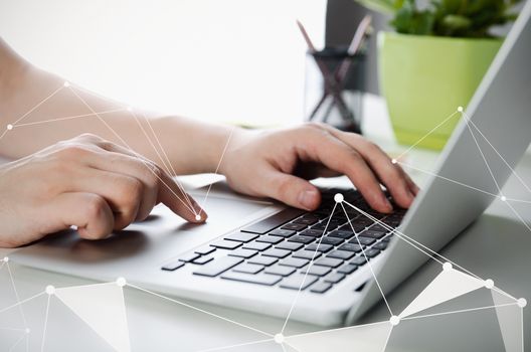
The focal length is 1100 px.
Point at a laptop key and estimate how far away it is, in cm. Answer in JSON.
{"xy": [274, 221], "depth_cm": 86.0}
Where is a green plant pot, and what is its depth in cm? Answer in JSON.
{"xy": [429, 82], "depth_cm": 125.7}
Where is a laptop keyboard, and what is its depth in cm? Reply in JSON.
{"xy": [297, 247], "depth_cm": 77.7}
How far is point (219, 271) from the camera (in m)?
0.725
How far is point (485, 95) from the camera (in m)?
0.701
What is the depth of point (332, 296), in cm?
68.6
